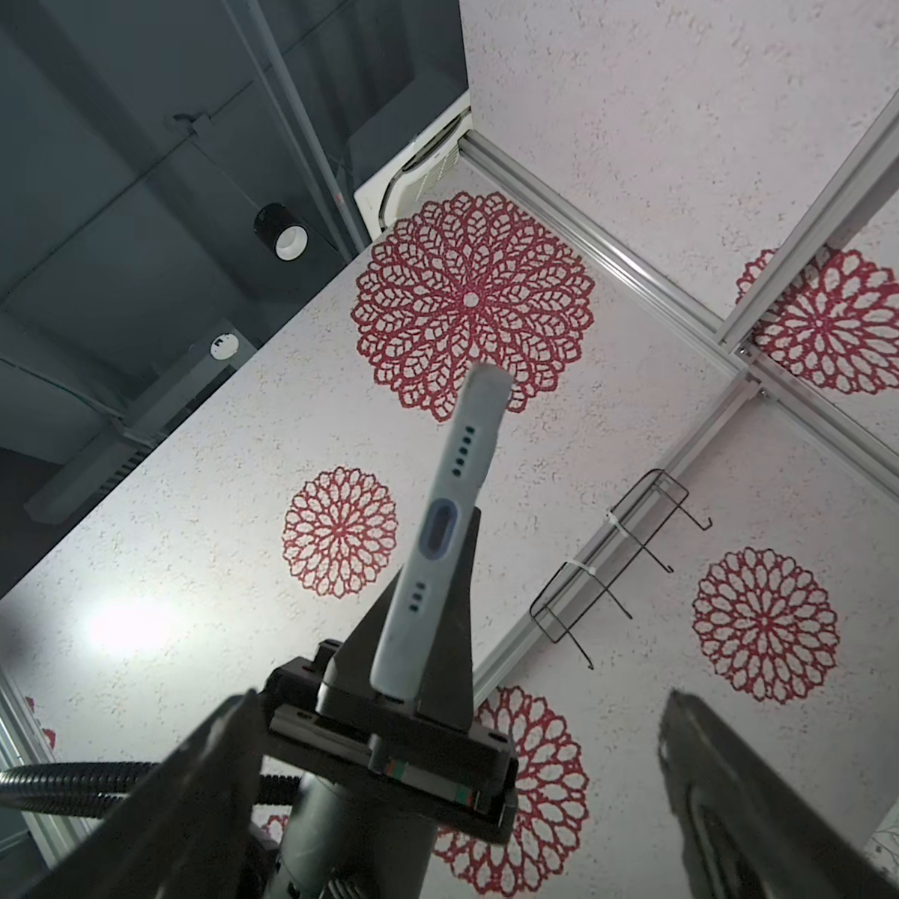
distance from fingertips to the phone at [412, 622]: 2.0 cm
